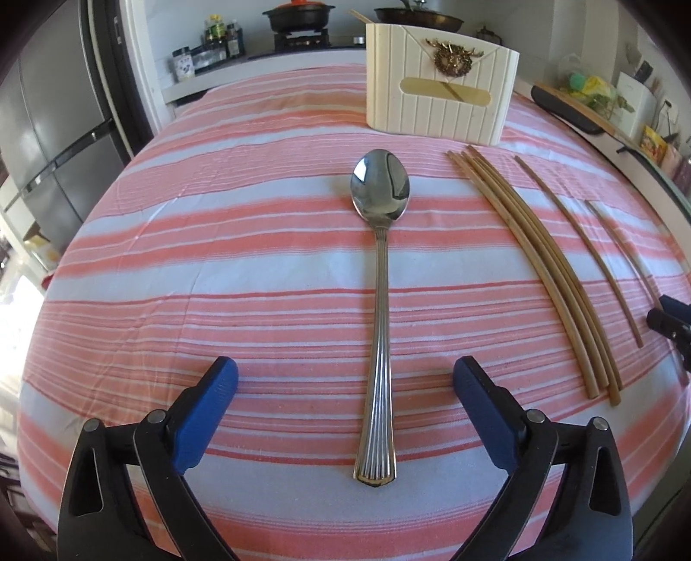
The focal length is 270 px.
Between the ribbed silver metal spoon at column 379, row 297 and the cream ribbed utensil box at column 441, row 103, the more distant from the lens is the cream ribbed utensil box.
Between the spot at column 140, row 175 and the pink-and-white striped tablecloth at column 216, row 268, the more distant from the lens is the spot at column 140, row 175.
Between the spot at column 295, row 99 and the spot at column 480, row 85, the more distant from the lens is the spot at column 295, row 99.
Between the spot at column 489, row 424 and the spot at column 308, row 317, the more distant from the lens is the spot at column 308, row 317.
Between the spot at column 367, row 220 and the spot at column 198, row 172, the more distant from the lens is the spot at column 198, row 172.
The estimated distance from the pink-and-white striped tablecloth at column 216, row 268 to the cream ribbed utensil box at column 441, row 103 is 25.5 cm.
